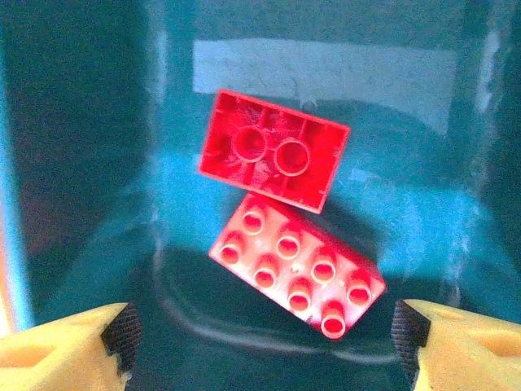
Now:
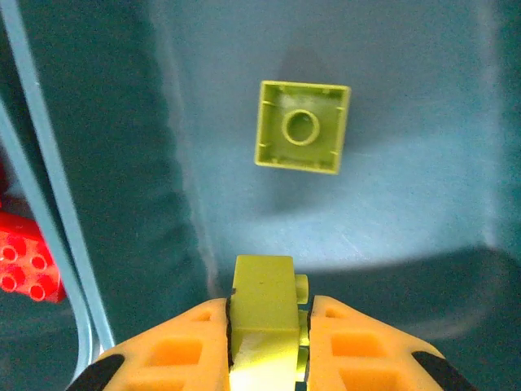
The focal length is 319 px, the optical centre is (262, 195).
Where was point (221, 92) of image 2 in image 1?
out of view
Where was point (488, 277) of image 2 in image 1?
out of view
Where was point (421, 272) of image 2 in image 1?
out of view
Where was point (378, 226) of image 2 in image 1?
out of view
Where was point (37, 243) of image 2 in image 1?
[358, 272]
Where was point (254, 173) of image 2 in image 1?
out of view
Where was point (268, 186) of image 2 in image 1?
out of view
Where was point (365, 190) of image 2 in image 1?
out of view
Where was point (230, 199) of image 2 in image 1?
out of view
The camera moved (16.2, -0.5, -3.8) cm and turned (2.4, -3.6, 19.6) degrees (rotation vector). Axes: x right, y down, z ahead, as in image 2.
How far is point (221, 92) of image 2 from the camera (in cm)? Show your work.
Match in image 1: out of view, so can't triangulate
Depth by eye ≈ 14.2 cm
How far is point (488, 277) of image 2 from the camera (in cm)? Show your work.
Match in image 1: out of view, so can't triangulate
Depth by eye ≈ 13.9 cm
